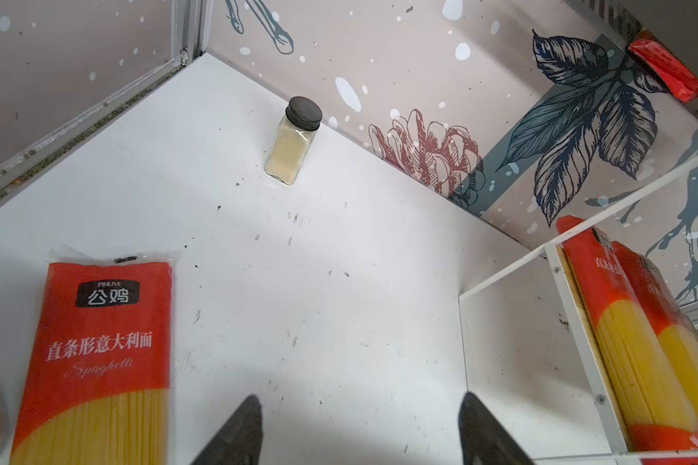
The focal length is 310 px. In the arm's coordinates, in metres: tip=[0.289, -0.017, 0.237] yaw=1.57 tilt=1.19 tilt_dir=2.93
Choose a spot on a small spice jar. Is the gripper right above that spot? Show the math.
Small spice jar: at (302, 122)
Going straight down, the gripper lands at: (227, 463)
Error right in the picture ≈ -0.008 m (as if seen from straight overhead; perspective puts the point's pixel right of the landing spot)
Error up in the picture ≈ 0.302 m
Picture right, in the arm's axes = (cos(yaw), sin(yaw)) = (cos(1.57), sin(1.57)) = (0.001, 1.000)
Picture up, in the arm's axes = (-sin(yaw), cos(yaw)) = (-1.000, 0.001)
Move = error right × picture right + error up × picture up = -0.008 × (0.001, 1.000) + 0.302 × (-1.000, 0.001) = (-0.302, -0.008) m
Target = tip + move = (0.289, -0.017) + (-0.302, -0.008) = (-0.013, -0.025) m
Length of the move = √((-0.302)² + (-0.008)²) = 0.302 m
Lined up (within 0.02 m)? 0.302 ≥ 0.02, so no
